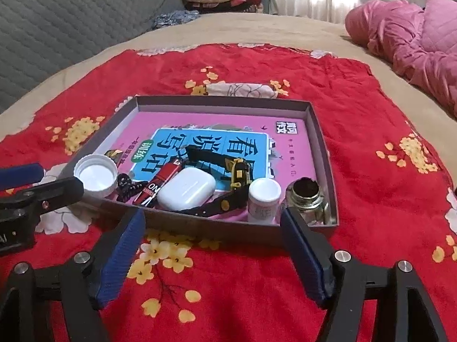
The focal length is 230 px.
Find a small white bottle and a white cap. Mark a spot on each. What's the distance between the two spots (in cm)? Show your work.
Small white bottle: pixel (263, 199), depth ≈ 17.4 cm
White cap: pixel (97, 172), depth ≈ 23.6 cm
Gap across the image ≈ 17.1 cm
Depth gap = 23.6 − 17.4 = 6.2 cm
Distance = √(gap across the image² + depth gap²) = √(17.1² + 6.2²) = 18.2 cm
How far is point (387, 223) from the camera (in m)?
0.19
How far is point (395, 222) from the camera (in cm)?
18.6
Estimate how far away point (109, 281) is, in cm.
6.7
